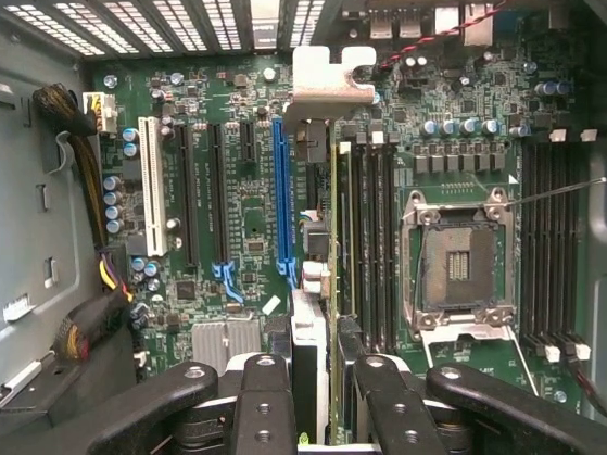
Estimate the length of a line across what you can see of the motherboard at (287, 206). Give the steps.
Real size ≈ 31.3 cm
Edges: (105, 202), (582, 214)
Size in the image = √((582 - 105)² + (214 - 202)²) = 477 px
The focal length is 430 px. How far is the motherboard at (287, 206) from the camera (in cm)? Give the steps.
Depth = focal length · real size / size in the image = 430 · 31.3 / 477 = 28.2 cm
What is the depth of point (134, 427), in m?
0.083
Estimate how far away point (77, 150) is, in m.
0.245
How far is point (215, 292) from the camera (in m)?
0.280
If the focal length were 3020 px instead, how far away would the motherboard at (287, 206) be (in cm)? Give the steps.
Depth = focal length · real size / size in the image = 3020 · 31.3 / 477 = 198.2 cm
